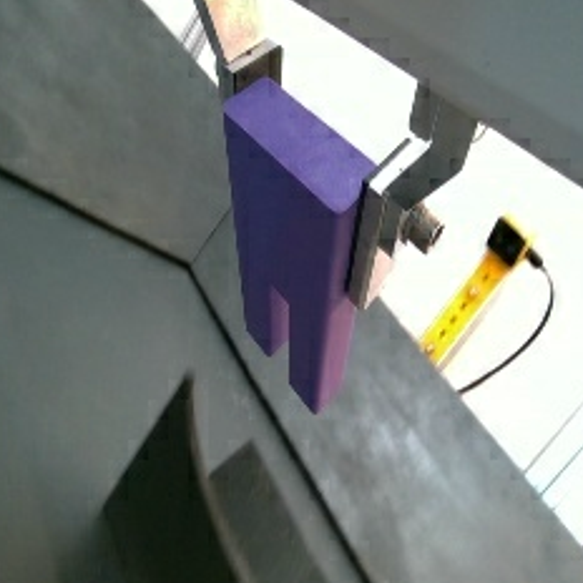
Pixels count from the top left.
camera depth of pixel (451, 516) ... 386 mm.
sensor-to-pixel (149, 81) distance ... 457 mm.
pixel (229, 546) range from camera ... 168 mm.
